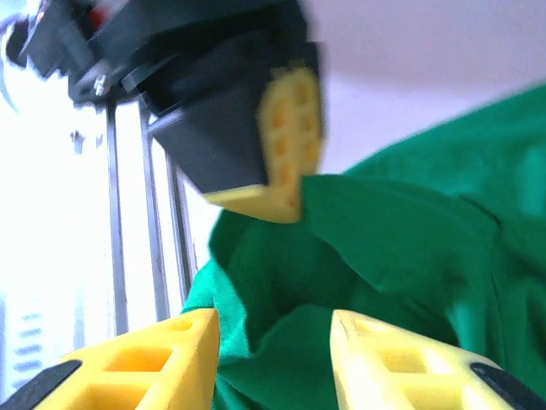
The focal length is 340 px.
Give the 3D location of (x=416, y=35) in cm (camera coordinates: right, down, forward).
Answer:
(12.5, -14.7, 29.4)

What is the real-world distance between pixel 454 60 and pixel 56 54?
293 millimetres

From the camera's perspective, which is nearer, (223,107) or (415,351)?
(415,351)

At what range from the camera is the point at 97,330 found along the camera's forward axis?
0.231 m

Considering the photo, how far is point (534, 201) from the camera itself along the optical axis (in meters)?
0.222

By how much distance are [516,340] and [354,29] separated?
26.7 centimetres

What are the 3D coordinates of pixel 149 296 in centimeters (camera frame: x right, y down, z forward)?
(-8.6, 6.4, 23.7)

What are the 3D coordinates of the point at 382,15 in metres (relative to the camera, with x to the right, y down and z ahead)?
(0.099, -0.173, 0.306)

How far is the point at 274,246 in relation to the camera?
16.2 centimetres

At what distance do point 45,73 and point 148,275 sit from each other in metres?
0.164

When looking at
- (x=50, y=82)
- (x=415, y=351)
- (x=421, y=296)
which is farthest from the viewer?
(x=50, y=82)

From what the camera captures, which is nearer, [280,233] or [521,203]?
[280,233]

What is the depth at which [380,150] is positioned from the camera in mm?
255

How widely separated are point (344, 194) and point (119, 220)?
19.2cm

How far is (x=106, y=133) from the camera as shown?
0.291m

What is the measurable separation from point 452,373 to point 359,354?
0.016 metres

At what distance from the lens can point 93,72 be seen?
0.095 m

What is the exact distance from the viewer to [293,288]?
0.169m

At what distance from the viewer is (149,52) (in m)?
0.088

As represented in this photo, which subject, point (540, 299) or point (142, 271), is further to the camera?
point (142, 271)

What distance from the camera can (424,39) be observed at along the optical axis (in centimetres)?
29.2

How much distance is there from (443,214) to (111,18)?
0.447 feet

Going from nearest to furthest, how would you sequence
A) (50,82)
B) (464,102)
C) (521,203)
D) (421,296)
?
(421,296) < (521,203) < (464,102) < (50,82)
